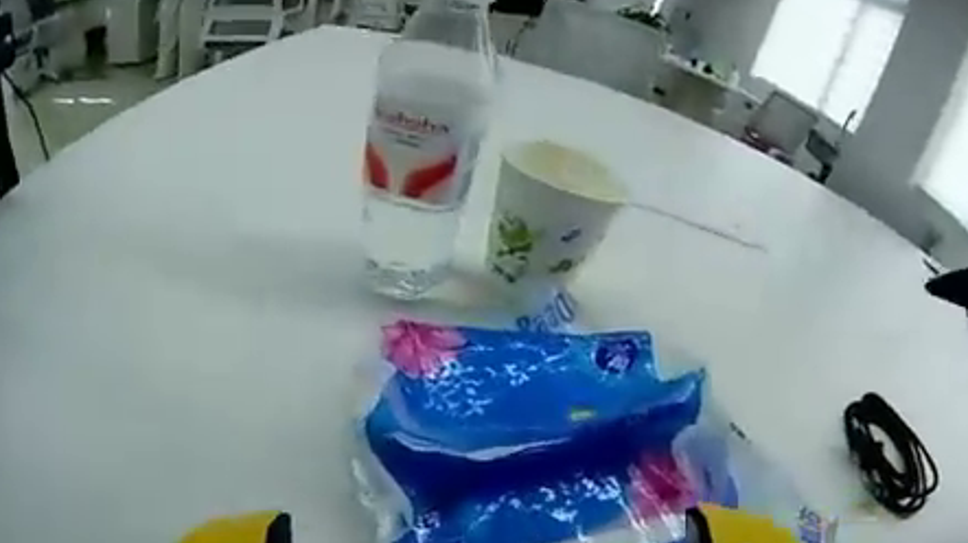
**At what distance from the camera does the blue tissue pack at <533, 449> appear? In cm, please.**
15.2cm

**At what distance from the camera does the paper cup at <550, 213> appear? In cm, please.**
22.3cm

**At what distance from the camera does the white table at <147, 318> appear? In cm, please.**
19.3cm

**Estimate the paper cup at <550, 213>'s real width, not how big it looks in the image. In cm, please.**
6.0cm

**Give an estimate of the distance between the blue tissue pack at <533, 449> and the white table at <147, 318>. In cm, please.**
20.2cm

